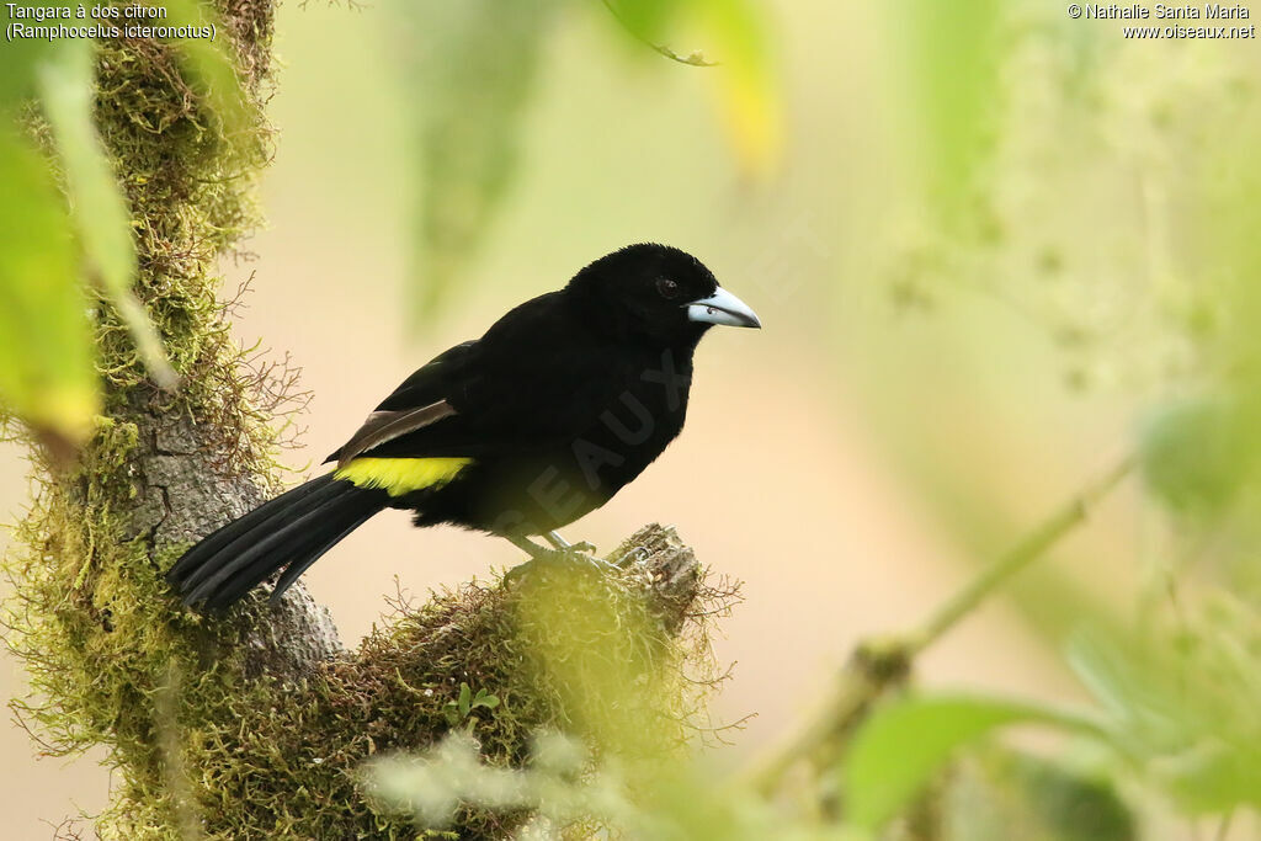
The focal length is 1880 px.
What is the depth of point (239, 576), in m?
0.42
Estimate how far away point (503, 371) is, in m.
0.53
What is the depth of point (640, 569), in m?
0.46
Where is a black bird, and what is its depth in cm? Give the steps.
Location: (500, 425)
Edge pixels: (187, 596), (737, 299)
Apparent span = √((737 - 187)² + (596 - 299)²) = 625 px
Actual span ≈ 17.5 cm
Depth = focal length · actual span / apparent span = 1880 · 17.5 / 625 = 52.6 cm
